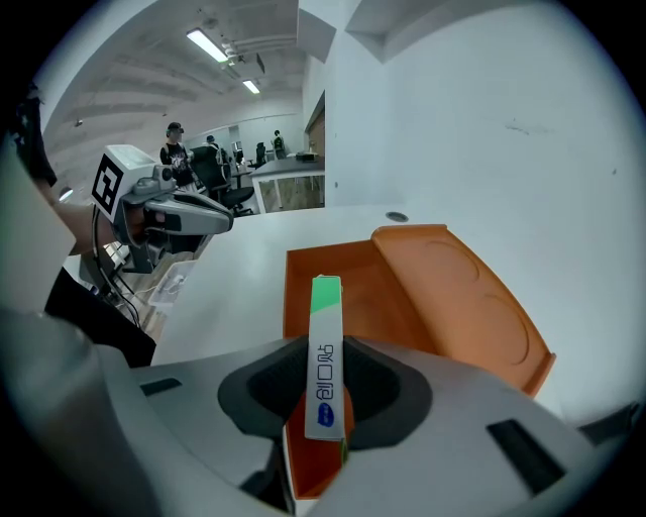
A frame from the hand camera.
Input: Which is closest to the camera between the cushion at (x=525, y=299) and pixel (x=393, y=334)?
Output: not in frame
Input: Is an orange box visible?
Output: yes
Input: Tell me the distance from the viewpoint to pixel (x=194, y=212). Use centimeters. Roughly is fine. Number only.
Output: 13
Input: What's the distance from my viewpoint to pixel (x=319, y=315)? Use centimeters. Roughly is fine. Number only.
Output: 11
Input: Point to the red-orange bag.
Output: not in this picture
